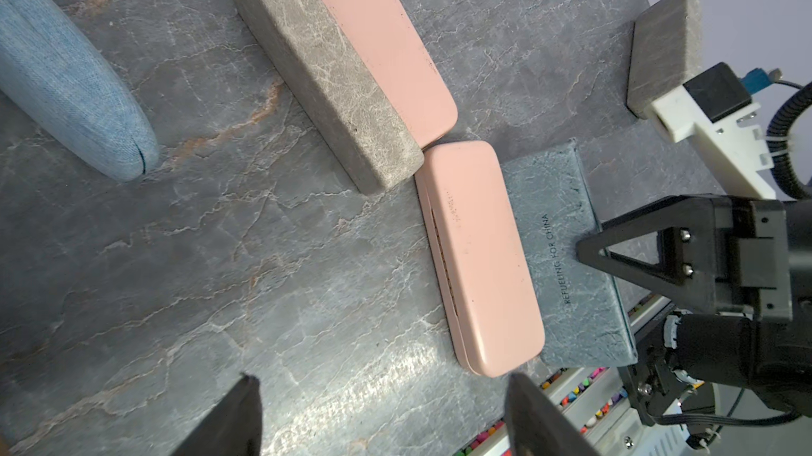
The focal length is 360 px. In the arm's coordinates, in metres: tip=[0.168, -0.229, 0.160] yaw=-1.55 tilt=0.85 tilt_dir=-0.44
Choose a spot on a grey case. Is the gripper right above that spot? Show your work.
Grey case: pixel (590, 337)
Spot straight below the gripper: (268, 341)
Offset right in the picture: about 0.237 m
Offset up in the picture: about -0.005 m
Picture right, in the arm's axes = (cos(yaw), sin(yaw)) = (cos(-1.55), sin(-1.55)) = (0.021, -1.000)
Picture up, in the arm's axes = (-sin(yaw), cos(yaw)) = (1.000, 0.021)
Move = offset right * picture right + offset up * picture up = 0.237 * (0.021, -1.000) + (-0.005) * (1.000, 0.021) = (0.000, -0.237) m
Target = tip + move = (0.168, -0.229) + (0.000, -0.237) = (0.168, -0.466) m
Length of the move = sqrt(0.000^2 + (-0.237)^2) = 0.237 m
Lined up (within 0.02 m)? 0.237 >= 0.02, so no
